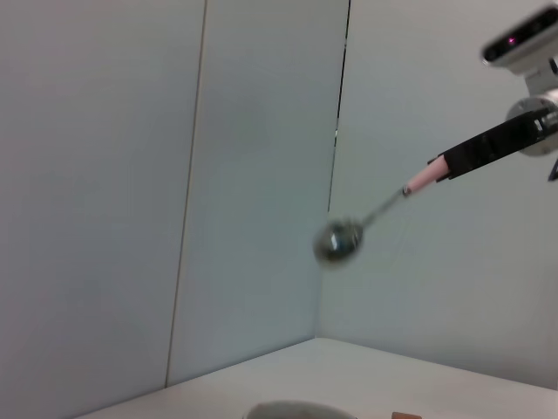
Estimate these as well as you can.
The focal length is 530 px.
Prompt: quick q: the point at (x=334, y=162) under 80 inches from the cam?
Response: yes

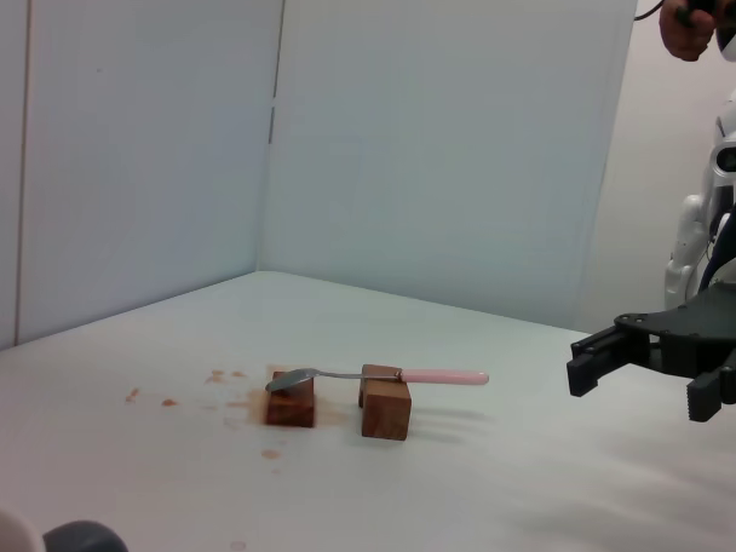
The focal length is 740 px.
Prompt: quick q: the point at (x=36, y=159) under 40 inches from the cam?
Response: yes

